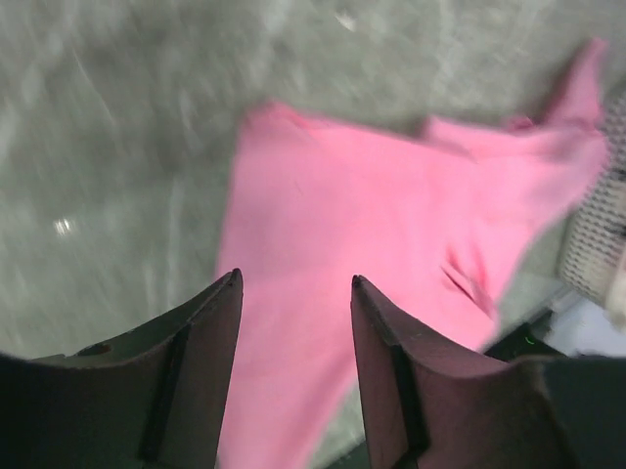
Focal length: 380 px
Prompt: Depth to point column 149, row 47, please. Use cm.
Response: Approximately 17.5 cm.

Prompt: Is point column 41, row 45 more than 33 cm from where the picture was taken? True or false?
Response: False.

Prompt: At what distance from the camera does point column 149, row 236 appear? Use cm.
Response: Approximately 20.7 cm.

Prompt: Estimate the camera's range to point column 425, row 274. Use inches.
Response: Approximately 12.2 in.

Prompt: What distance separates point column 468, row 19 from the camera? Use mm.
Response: Approximately 285 mm.

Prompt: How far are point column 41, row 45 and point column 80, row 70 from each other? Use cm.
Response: Approximately 1.5 cm.

